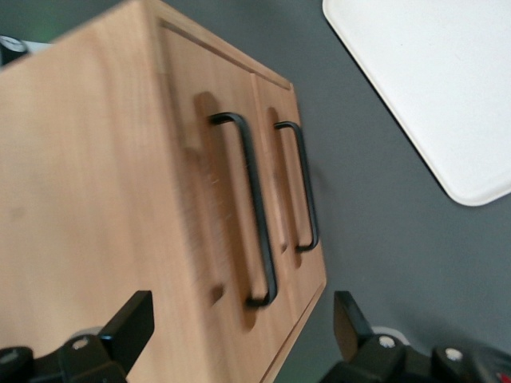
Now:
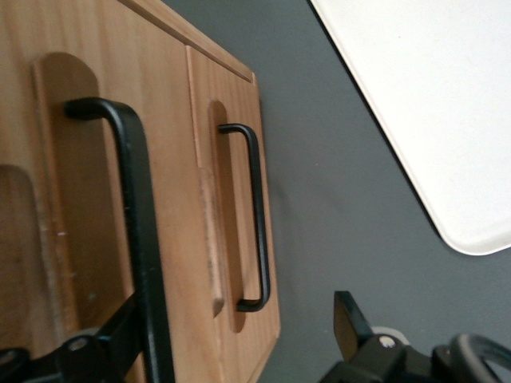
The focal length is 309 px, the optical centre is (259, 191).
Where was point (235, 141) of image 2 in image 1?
[285, 134]
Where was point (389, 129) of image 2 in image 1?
[399, 115]
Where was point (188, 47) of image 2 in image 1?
[252, 74]
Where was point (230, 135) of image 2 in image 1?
[281, 130]
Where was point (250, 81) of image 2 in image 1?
[289, 89]
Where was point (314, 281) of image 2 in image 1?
[350, 239]
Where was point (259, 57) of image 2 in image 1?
[294, 70]
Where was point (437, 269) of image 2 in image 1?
[447, 220]
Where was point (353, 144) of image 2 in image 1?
[372, 130]
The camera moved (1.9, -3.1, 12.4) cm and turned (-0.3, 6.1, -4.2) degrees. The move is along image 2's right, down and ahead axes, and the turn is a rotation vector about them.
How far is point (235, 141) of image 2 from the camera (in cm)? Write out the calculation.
Same point in image 1: (285, 134)
Lens distortion: small
Corrected for the turn = (285, 134) rotated by (0.3, -6.1, 4.2) degrees = (256, 133)
Parallax in x = 256 − 235 = 21 px
Pixels from centre = 256 − 259 = -3 px
Depth = (focal length × move right − pixels from centre × move ahead) ÷ parallax = (309 × 1.9 − (-3) × 12.4) ÷ 21 = (587.1 − (-37.2)) ÷ 21 = 624.3 ÷ 21 = 29.7 cm
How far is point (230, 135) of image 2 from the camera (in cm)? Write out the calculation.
Same point in image 1: (281, 130)
Lens distortion: small
Corrected for the turn = (281, 130) rotated by (0.3, -6.1, 4.2) degrees = (253, 129)
Parallax in x = 253 − 230 = 23 px
Pixels from centre = 253 − 259 = -6 px
Depth = (focal length × move right − pixels from centre × move ahead) ÷ parallax = (309 × 1.9 − (-6) × 12.4) ÷ 23 = (587.1 − (-74.4)) ÷ 23 = 661.5 ÷ 23 = 28.8 cm
